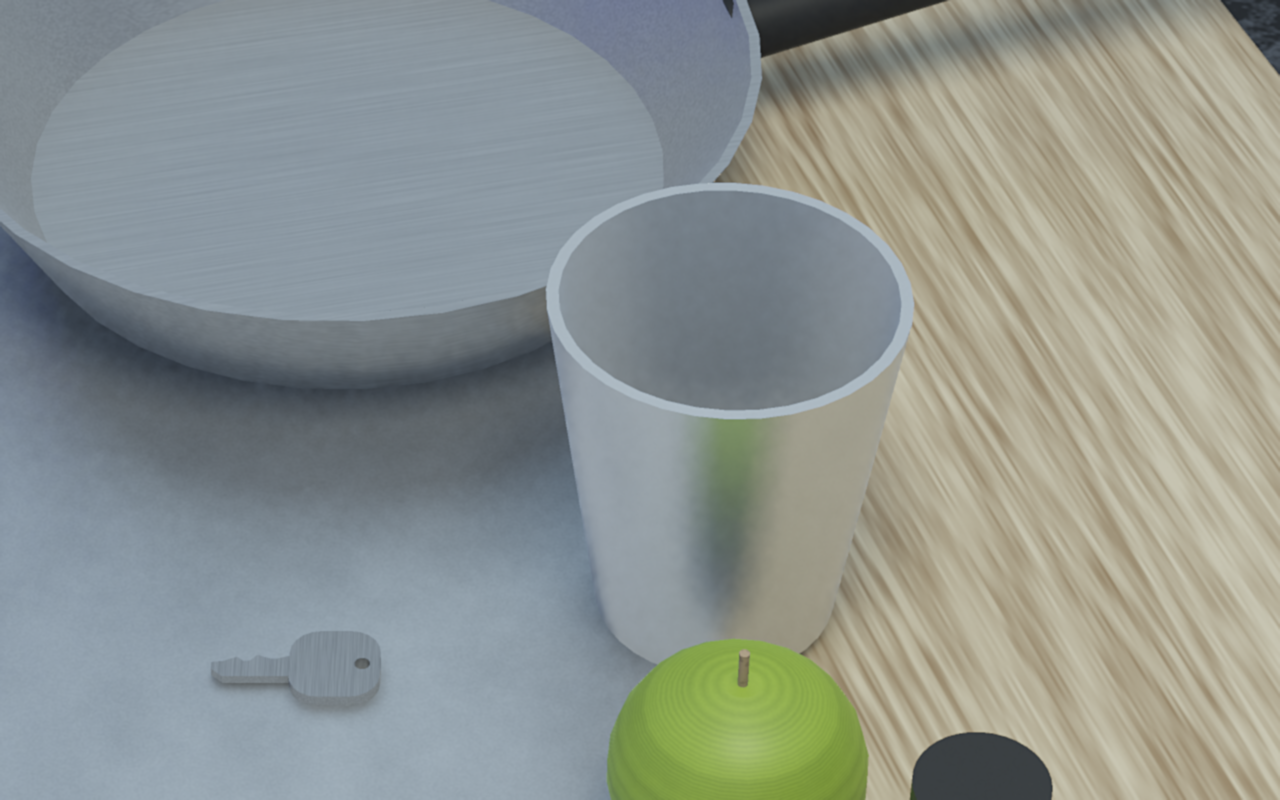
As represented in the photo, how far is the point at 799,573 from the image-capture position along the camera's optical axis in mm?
910

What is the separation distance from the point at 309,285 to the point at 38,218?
85 mm

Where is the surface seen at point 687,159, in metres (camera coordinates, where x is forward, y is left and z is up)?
(1.067, -0.014, 0.070)

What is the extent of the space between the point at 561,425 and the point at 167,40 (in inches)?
8.25

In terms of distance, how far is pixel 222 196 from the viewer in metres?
1.068

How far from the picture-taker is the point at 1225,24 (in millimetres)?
1157

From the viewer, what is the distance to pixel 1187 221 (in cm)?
108.2

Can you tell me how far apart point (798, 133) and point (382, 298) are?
0.495 feet

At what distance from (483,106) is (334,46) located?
55 mm

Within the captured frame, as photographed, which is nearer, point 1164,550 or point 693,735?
point 693,735

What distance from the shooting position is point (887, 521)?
98.2cm

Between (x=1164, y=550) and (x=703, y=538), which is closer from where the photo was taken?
(x=703, y=538)

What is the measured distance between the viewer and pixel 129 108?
109.9 centimetres

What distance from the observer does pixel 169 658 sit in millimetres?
933

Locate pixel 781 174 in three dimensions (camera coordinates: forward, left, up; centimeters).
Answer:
(109.4, -4.2, 6.7)

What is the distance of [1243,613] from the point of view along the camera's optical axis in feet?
3.146

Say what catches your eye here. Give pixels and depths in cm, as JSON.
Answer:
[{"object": "key", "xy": [315, 668], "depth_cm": 92.7}]

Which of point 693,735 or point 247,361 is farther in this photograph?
point 247,361
